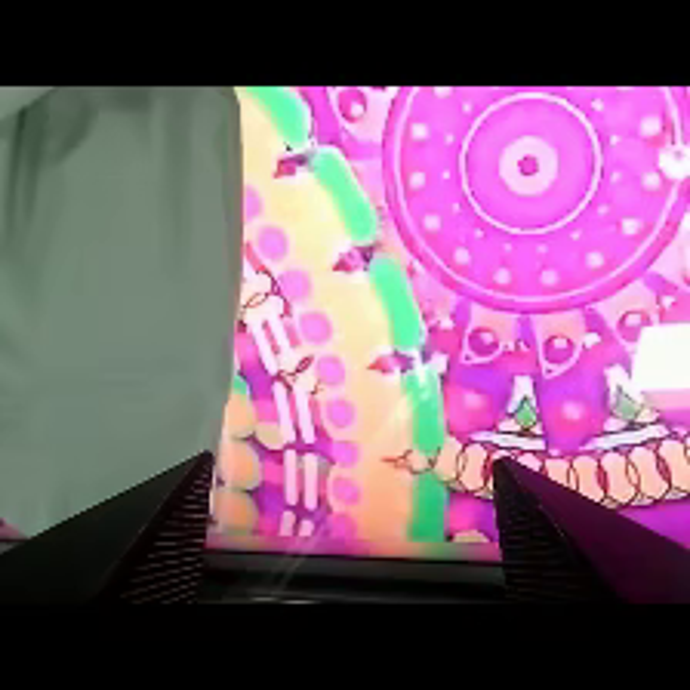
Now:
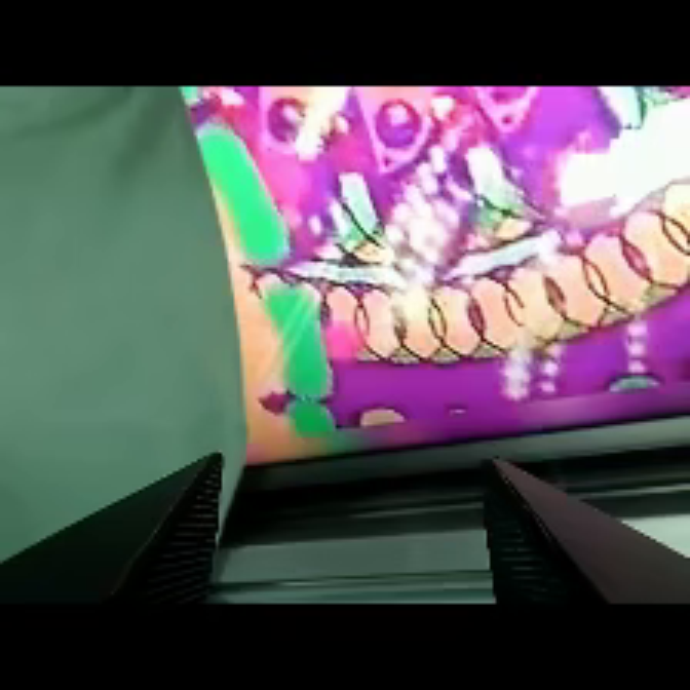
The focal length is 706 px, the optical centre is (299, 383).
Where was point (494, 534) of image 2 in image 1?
on the gripper
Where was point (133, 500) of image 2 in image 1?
on the gripper
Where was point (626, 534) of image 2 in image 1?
on the gripper
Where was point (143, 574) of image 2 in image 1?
on the gripper
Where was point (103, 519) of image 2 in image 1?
on the gripper
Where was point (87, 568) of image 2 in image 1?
on the gripper
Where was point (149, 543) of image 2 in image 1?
on the gripper
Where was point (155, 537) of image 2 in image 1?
on the gripper
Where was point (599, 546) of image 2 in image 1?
on the gripper
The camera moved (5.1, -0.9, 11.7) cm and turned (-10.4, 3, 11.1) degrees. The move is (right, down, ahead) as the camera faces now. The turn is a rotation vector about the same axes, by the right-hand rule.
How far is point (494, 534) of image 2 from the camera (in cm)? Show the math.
Same point in image 1: it moves with the camera, so can't triangulate
Depth by eye: about 15.6 cm
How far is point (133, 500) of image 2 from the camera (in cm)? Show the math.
Same point in image 1: it moves with the camera, so can't triangulate
Depth by eye: about 13.5 cm
